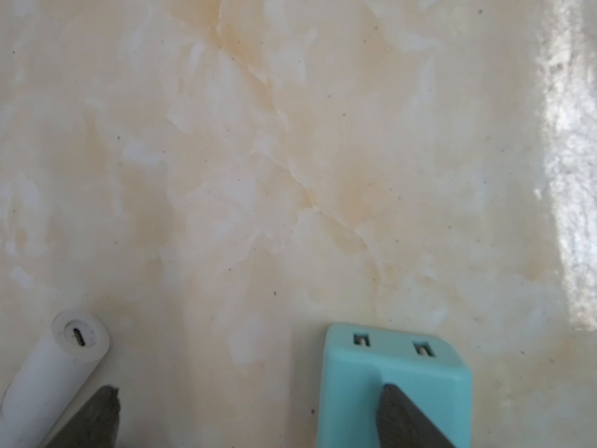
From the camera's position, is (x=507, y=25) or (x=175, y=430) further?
(x=175, y=430)

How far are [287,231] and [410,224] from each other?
0.04 metres

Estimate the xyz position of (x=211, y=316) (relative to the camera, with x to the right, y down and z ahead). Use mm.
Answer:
(-35, 34, 136)

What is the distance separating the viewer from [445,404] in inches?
4.05

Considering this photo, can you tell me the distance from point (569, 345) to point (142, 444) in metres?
0.16

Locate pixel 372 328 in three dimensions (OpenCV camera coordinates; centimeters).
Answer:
(2.4, 3.3, 12.7)

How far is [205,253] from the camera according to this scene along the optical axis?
13.5cm

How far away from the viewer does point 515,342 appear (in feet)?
0.41

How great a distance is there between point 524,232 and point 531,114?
0.112 feet

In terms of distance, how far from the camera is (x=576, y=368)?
12.3cm

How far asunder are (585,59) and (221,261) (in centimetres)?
13.0

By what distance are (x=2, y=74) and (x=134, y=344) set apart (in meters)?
0.13

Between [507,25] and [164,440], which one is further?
[164,440]

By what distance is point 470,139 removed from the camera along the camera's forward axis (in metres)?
0.12

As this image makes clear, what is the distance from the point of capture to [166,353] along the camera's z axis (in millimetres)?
140

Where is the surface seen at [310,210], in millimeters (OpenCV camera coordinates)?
(3, -5, 128)

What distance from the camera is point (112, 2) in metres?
0.13

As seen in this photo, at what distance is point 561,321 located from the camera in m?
0.12

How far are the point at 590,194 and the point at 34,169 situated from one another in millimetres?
206

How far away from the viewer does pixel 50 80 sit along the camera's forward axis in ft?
0.45
